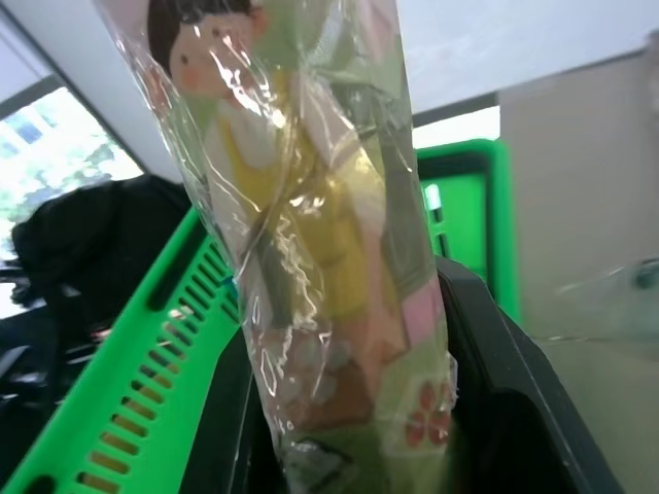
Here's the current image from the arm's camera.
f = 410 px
**Question:** hey which is further back, point (81, 468) or point (157, 316)
**Answer:** Point (157, 316)

**Question:** Estimate the camera's range to point (457, 61). Don't use digits.
**Answer:** Sixty-seven centimetres

**Question:** Work out which of point (67, 202) and point (264, 448) is closer to the camera.
**Answer:** Point (264, 448)

**Question:** If I'm looking through this camera, how far away is point (167, 303)? Don't use digits.
**Answer:** Forty centimetres

